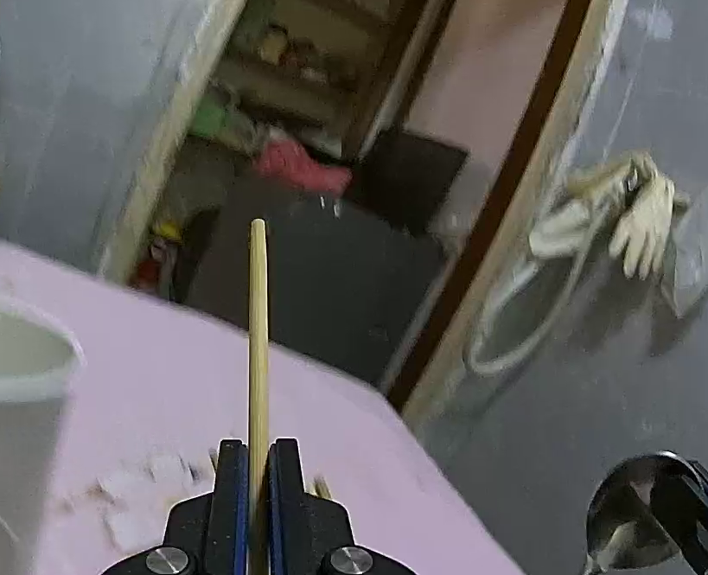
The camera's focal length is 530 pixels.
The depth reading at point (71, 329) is 15.0 inches.
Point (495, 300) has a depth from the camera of 38.1 inches.
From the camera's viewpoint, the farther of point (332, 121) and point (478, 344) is point (332, 121).
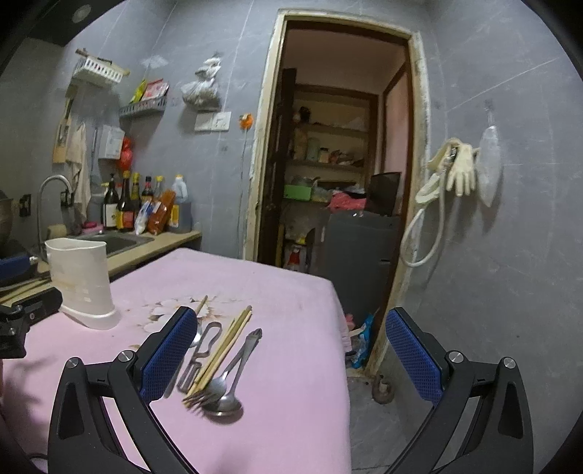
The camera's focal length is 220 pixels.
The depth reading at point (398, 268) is 38.1 inches.
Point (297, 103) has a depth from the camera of 78.0 inches.
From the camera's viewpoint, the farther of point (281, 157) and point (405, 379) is point (281, 157).
